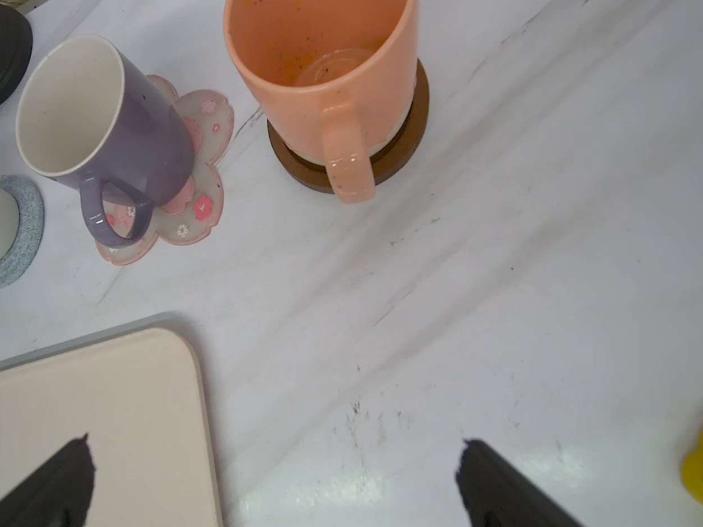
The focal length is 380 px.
Question: Looking at this photo, what's the depth of the orange cup near [322, 50]?
Answer: About 0.245 meters

Question: Checking: how far is the brown disc near [406, 147] from the orange cup near [322, 50]?
Answer: About 0.083 meters

Question: Has the brown disc near [406, 147] got more than 0.58 meters of space between it and the camera?
Answer: No

Question: Quick one: depth of the spot at pixel [392, 88]?
Answer: About 0.180 meters

